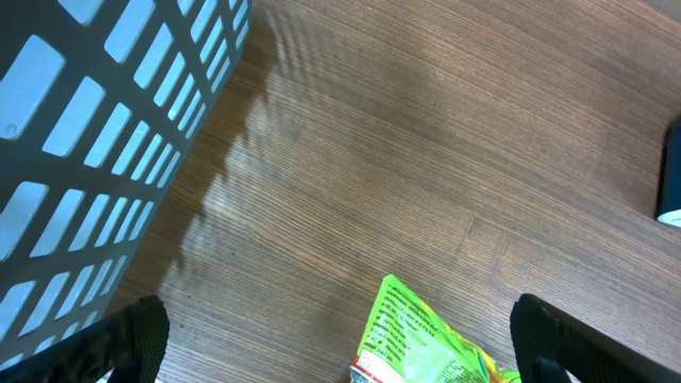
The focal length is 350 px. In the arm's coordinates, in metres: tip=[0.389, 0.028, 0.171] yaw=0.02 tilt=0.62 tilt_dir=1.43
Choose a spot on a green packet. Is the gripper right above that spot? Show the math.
Green packet: pixel (412, 350)
Going straight down, the gripper lands at: (313, 270)
Error right in the image ≈ 0.072 m
Error up in the image ≈ -0.055 m
Image right, in the arm's axes = (cos(yaw), sin(yaw)) = (cos(0.02), sin(0.02)) = (1.000, 0.020)
Image up, in the arm's axes = (-sin(yaw), cos(yaw)) = (-0.020, 1.000)
Move = error right · image right + error up · image up = 0.072 · (1.000, 0.020) + (-0.055) · (-0.020, 1.000) = (0.073, -0.054) m
New position = tip + move = (0.389, 0.028) + (0.073, -0.054) = (0.462, -0.026) m
Length of the move = √(0.073² + (-0.054)²) = 0.091 m
Lined up (within 0.02 m)? 0.091 ≥ 0.02, so no
